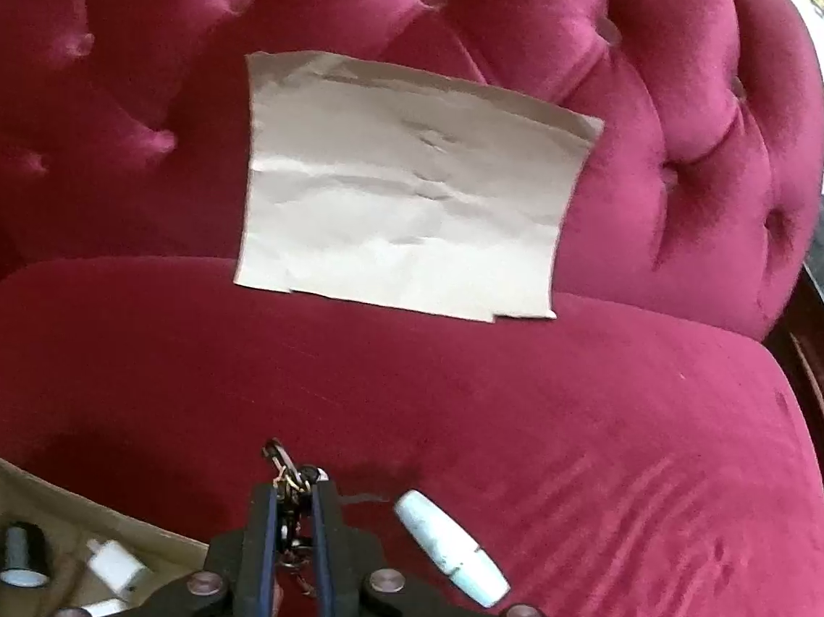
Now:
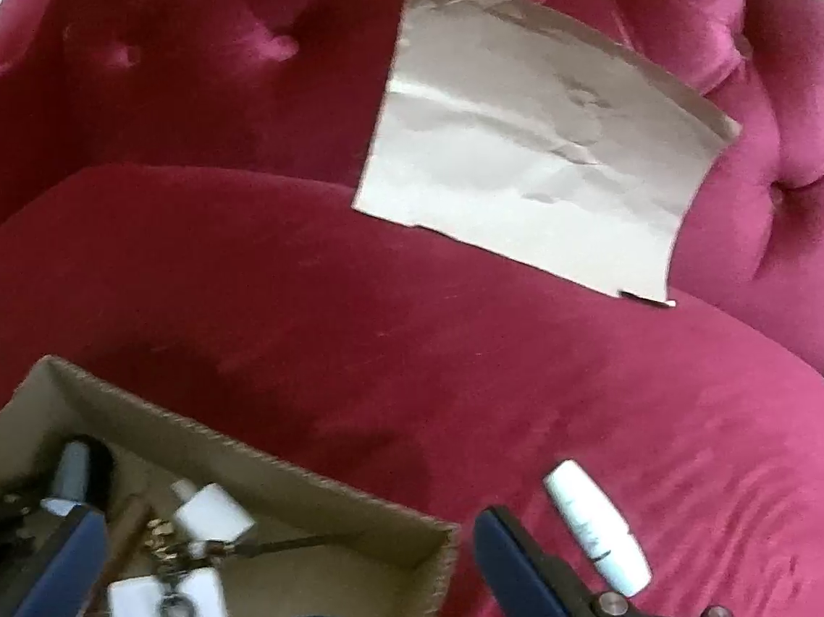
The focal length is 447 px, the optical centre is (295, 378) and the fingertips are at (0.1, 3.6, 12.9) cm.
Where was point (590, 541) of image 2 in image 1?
[440, 559]
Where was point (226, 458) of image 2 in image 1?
[121, 524]
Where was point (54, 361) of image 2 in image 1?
out of view
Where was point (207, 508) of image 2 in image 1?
[110, 557]
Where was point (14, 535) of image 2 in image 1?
out of view
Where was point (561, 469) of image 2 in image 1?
[406, 499]
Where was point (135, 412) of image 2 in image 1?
[51, 495]
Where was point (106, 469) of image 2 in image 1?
[40, 544]
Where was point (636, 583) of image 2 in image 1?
[493, 593]
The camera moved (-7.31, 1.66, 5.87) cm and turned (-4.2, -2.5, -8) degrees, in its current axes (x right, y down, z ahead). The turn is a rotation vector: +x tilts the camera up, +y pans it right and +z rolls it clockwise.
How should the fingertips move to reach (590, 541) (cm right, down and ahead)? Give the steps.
Match in image 1: (440, 559)
Lens distortion: too large to triangulate
Estimated depth ≈ 18.8 cm
Right of the camera ≈ 15.7 cm
Down from the camera ≈ 8.7 cm
Offset = (right, down, depth) − fingertips = (15.7, 8.7, 18.8) − (0.1, 3.6, 12.9) = (15.6, 5.1, 5.9) cm
Would closing now pinch that exact spot? no
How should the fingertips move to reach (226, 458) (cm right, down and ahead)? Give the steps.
Match in image 1: (121, 524)
Lens distortion: too large to triangulate
Estimated depth ≈ 18.4 cm
Right of the camera = (x − centre x) × depth ÷ focal length = (226 − 295) × 18.4 ÷ 447 = -2.8 cm
Down from the camera = (y − centre y) × depth ÷ focal length = (458 − 378) × 18.4 ÷ 447 = 3.3 cm
Offset = (right, down, depth) − fingertips = (-2.8, 3.3, 18.4) − (0.1, 3.6, 12.9) = (-2.9, -0.3, 5.5) cm
Would closing now pinch that exact spot? no
